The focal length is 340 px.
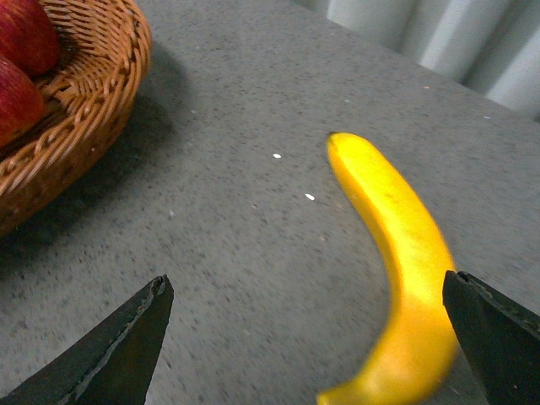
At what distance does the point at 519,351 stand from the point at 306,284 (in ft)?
0.48

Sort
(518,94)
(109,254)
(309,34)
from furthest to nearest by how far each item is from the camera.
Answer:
(309,34), (518,94), (109,254)

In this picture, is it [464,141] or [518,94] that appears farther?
[518,94]

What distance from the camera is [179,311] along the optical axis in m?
0.20

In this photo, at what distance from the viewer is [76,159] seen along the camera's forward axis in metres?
0.21

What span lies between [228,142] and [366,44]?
0.20 metres

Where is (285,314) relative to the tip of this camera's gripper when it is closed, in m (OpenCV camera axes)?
(0.001, 0.043, 0.105)

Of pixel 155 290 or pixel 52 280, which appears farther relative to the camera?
pixel 52 280

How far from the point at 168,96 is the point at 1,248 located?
0.18 m

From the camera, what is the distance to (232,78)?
32.3cm

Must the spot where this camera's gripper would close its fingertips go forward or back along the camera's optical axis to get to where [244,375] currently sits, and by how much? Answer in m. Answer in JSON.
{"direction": "forward", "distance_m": 0.087}

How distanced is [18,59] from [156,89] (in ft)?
0.34

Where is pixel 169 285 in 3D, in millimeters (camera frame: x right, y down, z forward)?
(-30, 23, 99)

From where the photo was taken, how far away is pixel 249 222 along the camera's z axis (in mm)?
239

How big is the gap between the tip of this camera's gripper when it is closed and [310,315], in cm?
11.5

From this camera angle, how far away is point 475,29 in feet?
1.00

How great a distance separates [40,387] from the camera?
0.196ft

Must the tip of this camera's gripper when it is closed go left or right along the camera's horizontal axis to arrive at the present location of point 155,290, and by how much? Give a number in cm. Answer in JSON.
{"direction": "left", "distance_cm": 3.8}

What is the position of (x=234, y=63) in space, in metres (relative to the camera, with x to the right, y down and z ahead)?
(-0.035, -0.143, 0.336)

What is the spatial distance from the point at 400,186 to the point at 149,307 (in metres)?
0.18

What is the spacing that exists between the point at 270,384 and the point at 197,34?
1.132 ft

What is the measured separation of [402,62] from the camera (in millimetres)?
343

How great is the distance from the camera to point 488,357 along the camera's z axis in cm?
8.3

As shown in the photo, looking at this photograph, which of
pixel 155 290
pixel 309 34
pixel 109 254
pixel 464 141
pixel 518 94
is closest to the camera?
pixel 155 290

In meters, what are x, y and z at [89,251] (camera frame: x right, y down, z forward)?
(-0.121, 0.030, 0.223)

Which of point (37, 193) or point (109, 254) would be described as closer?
point (37, 193)

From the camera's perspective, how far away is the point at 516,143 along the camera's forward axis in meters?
0.29
